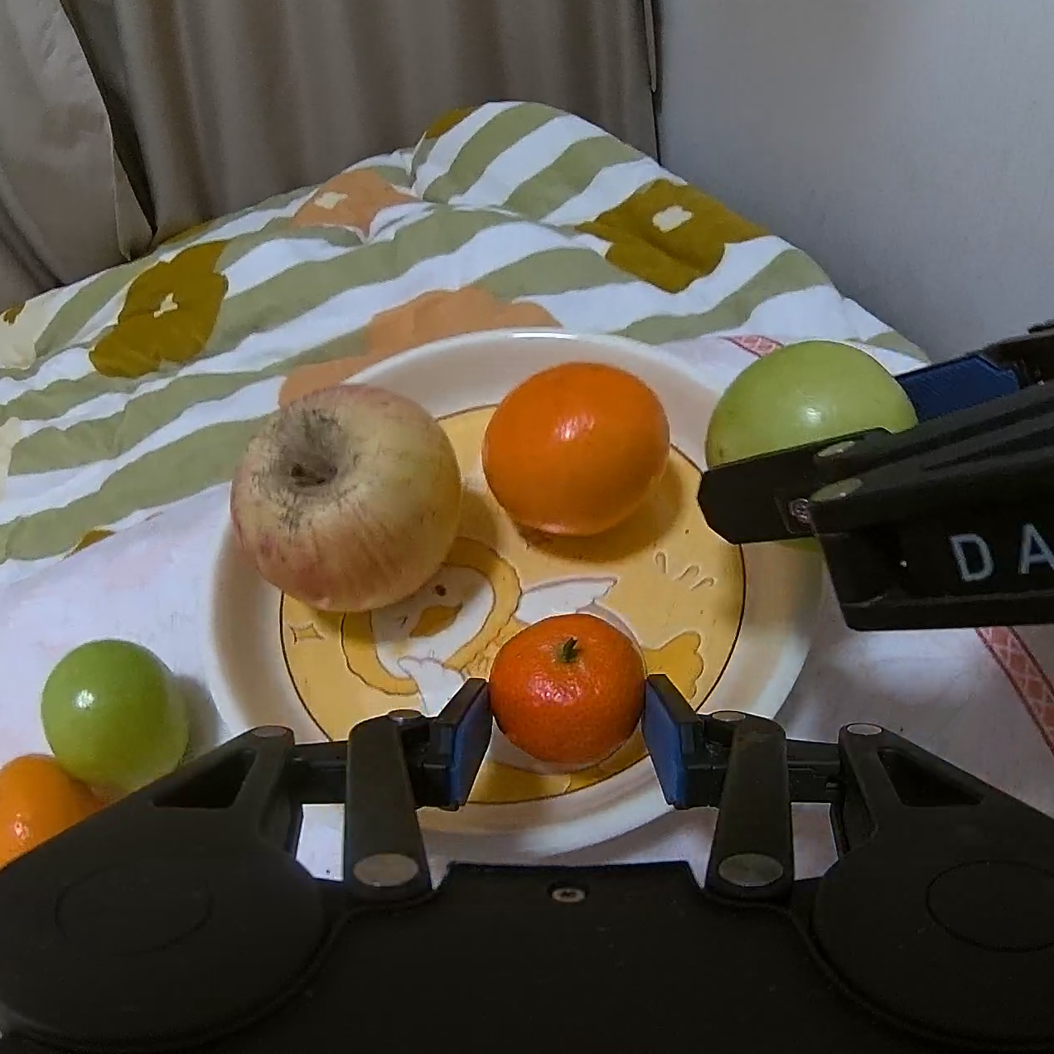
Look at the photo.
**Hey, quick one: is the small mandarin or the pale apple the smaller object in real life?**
small mandarin

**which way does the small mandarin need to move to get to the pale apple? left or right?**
left

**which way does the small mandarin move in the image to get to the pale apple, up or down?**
up

